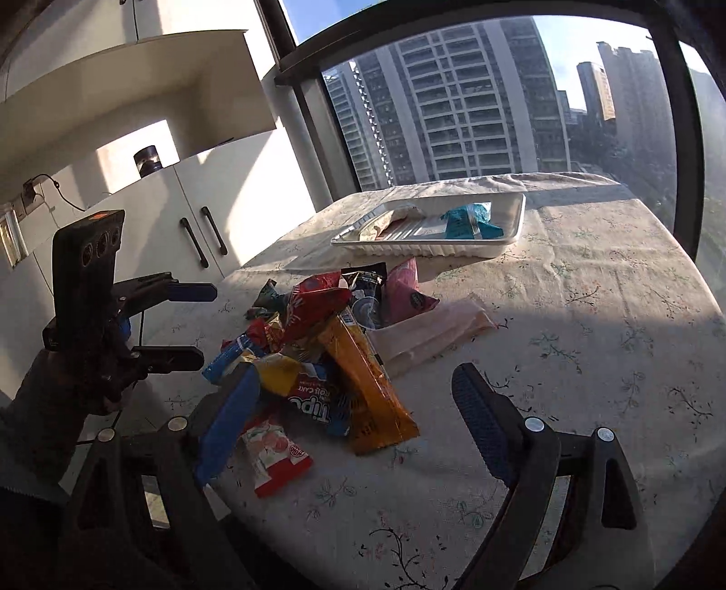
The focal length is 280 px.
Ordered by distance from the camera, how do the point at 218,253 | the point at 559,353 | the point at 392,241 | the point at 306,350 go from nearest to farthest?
the point at 559,353 → the point at 306,350 → the point at 392,241 → the point at 218,253

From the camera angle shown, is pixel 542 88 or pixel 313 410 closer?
pixel 313 410

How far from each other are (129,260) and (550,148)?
1.044 metres

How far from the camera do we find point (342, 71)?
697mm

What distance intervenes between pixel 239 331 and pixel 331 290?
0.517ft

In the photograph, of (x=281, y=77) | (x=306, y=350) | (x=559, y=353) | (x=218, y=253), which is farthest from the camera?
(x=281, y=77)

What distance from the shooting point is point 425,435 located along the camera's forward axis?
0.505 ft

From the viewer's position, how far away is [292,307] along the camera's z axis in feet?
0.857

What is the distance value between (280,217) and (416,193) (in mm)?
389

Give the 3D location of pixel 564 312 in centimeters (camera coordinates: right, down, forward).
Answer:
(18.2, 1.8, 19.3)

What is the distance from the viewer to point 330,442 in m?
0.170

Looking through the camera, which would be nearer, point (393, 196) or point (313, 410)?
point (313, 410)

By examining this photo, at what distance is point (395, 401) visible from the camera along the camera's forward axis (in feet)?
0.559

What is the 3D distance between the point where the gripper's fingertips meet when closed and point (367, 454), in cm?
7.0

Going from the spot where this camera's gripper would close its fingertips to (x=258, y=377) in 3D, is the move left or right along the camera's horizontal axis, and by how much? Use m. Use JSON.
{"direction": "left", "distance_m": 0.040}

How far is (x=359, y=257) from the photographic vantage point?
413 millimetres

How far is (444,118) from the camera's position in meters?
0.661

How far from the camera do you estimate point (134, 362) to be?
13.7 cm

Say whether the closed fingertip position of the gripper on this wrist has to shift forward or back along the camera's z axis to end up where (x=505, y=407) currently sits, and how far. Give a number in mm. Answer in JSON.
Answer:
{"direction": "back", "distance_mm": 54}

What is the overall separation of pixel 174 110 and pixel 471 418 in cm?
126.1

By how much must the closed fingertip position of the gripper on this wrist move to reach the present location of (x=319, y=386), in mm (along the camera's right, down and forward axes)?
(-25, 29, 58)

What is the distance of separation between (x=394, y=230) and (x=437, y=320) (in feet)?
0.917

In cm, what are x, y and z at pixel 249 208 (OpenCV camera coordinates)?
(-27.7, -22.3, 68.8)

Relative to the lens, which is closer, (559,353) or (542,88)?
(559,353)

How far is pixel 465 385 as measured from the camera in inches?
3.82

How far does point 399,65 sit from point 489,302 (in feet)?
2.524

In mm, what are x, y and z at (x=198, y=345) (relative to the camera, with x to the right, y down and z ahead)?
(-214, 73, 339)
